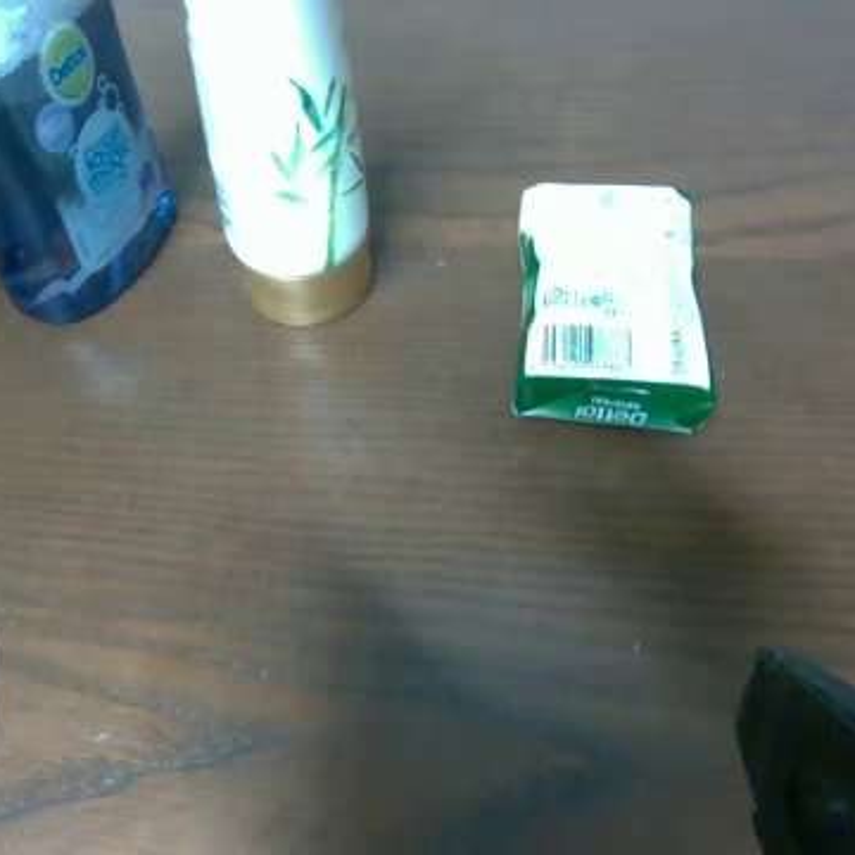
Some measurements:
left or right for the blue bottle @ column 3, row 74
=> Left
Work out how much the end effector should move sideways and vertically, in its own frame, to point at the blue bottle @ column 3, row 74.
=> Left 0.101 m, up 0.071 m
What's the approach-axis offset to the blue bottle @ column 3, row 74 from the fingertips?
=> 0.163 m
